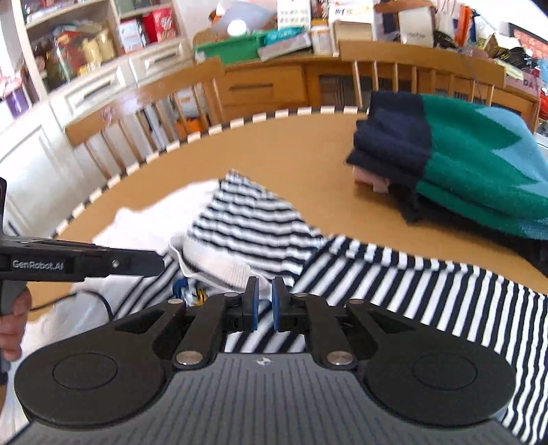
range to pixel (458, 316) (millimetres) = 152
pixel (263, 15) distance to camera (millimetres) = 724
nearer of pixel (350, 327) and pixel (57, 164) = pixel (350, 327)
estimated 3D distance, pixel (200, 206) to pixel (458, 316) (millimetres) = 291
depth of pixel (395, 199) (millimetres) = 249
